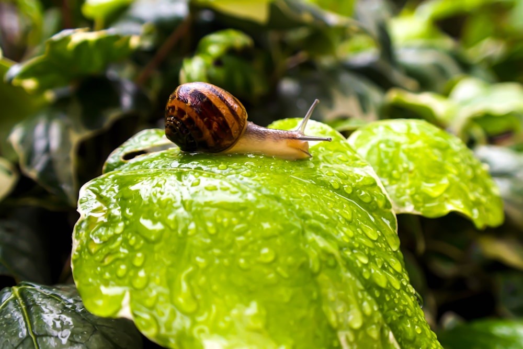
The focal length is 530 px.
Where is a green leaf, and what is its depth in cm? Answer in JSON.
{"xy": [429, 171], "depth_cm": 17.3}
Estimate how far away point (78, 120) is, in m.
0.234
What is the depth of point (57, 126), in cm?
22.8
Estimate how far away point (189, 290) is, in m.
0.125
